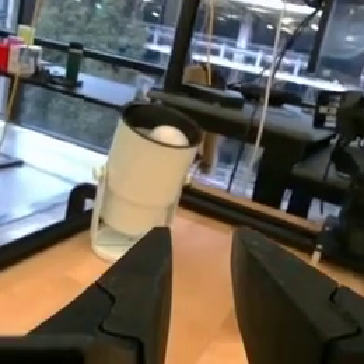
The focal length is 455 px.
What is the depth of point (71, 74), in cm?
253.0
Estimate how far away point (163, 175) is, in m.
0.534
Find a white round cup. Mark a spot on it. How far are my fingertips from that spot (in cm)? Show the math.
Where the fingertips would meet: at (197, 252), depth ≈ 11.0 cm
White round cup: at (144, 182), depth ≈ 53.4 cm
Ahead = object depth − fingertip depth = 53.4 − 11.0 = 42.4 cm
Right of the fingertips ≈ -2.2 cm
Down from the fingertips ≈ -0.8 cm
Total distance = √(ahead² + right² + down²) = √(42.4² + (-2.2)² + (-0.8)²) = 42.5 cm
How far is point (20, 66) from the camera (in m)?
2.473
